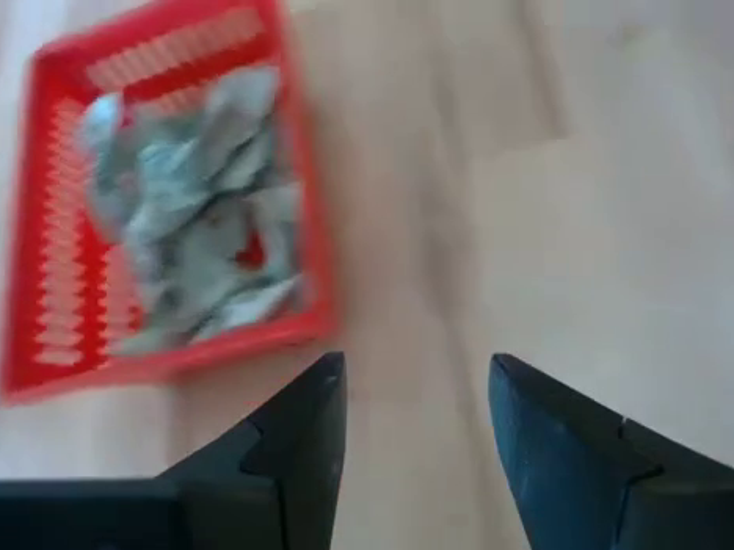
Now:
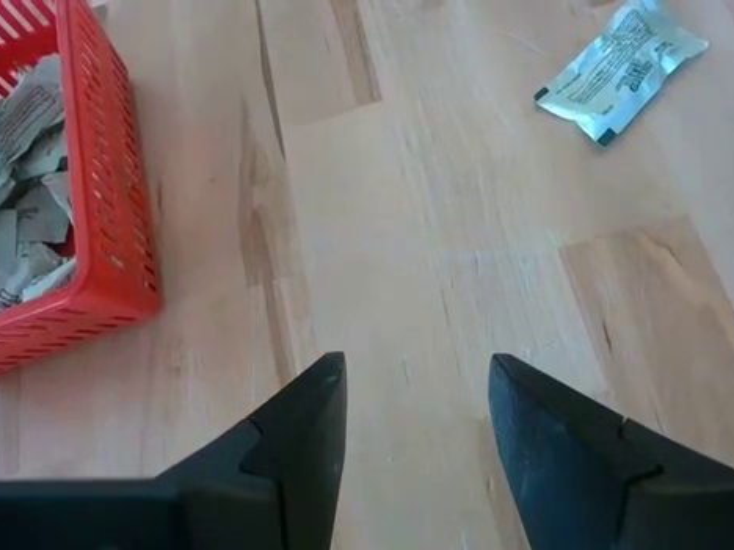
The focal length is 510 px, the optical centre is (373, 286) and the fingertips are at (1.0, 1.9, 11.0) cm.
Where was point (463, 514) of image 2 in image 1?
out of view
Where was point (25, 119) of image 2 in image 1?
[222, 138]
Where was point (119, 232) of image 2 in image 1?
[312, 260]
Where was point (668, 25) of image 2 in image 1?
out of view
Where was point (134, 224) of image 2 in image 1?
[319, 248]
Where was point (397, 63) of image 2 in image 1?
[587, 98]
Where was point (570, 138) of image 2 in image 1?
out of view
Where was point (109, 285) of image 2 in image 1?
[309, 313]
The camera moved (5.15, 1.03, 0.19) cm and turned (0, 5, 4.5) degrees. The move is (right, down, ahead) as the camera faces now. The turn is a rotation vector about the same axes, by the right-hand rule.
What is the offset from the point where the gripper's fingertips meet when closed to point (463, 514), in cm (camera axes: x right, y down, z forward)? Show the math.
Match in image 1: out of view, so can't triangulate
Depth by eye: about 15.1 cm
Right of the camera = (x - centre x) * depth / focal length = (463 - 373) * 15.1 / 510 = 2.7 cm
Down from the camera = (y - centre y) * depth / focal length = (514 - 286) * 15.1 / 510 = 6.8 cm
Offset = (right, down, depth) - fingertips = (2.7, 6.8, 15.1) - (1.0, 1.9, 11.0) = (1.7, 4.9, 4.1) cm
If I closed now, would that point be between the fingertips? no
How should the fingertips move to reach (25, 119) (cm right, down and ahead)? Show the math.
Match in image 1: (222, 138)
Lens distortion: small
Corrected for the turn = (222, 138) rotated by (0, -5, -4.5) degrees = (161, 148)
Parallax in x = 161 - 25 = 136 px
Pixels from centre = 161 - 373 = -212 px
Depth = (focal length * move right - pixels from centre * move ahead) / parallax = (510 * 5.15 - (-212) * 0.19) / 136 = (2626.5 - (-40.28)) / 136 = 2666.78 / 136 = 19.6 cm
Right of the camera: about -13.5 cm
Down from the camera: about -6.5 cm
Offset = (right, down, depth) - fingertips = (-13.5, -6.5, 19.6) - (1.0, 1.9, 11.0) = (-14.5, -8.4, 8.6) cm
If I closed now, would that point be between the fingertips? no
